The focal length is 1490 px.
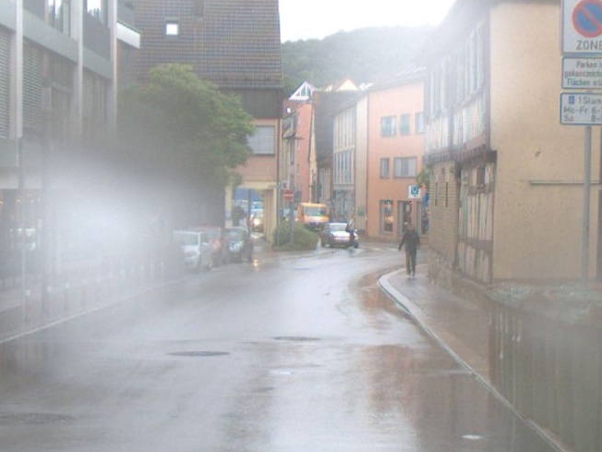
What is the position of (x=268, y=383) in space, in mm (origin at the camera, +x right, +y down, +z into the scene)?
(-349, 1600, 15920)

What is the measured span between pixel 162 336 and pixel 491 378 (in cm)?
767

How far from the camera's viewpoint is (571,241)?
3026 cm

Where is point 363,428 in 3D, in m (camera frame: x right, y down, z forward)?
(0.53, 1.64, 12.69)

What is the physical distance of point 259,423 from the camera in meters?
13.0

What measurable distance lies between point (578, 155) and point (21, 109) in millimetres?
12366

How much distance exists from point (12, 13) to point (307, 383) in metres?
18.7

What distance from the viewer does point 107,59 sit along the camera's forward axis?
47.6 m

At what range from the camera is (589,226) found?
30227mm

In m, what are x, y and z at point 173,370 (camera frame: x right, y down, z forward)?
(-1.50, 1.61, 17.53)

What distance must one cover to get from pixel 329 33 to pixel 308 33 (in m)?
0.20

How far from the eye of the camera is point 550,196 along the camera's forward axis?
30202 mm

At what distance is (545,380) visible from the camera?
12.8 meters

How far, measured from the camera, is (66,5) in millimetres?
41063

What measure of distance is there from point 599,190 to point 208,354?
42.5 ft

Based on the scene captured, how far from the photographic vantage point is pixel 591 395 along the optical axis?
11.0 metres

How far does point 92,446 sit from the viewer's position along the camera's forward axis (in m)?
11.1
